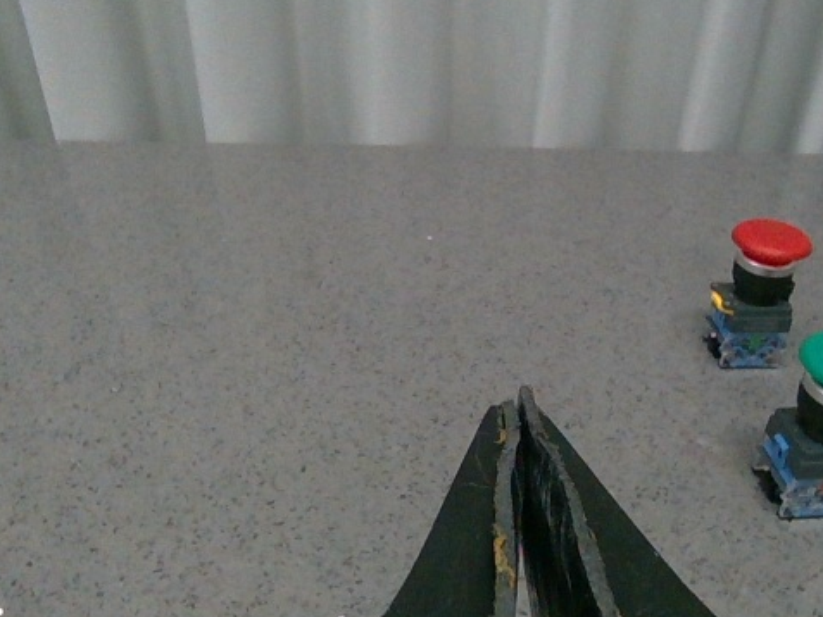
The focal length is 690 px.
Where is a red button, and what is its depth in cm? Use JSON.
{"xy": [772, 242], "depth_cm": 34.6}
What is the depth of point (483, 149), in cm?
68.3
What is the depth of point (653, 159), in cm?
66.2
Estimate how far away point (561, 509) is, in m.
0.07
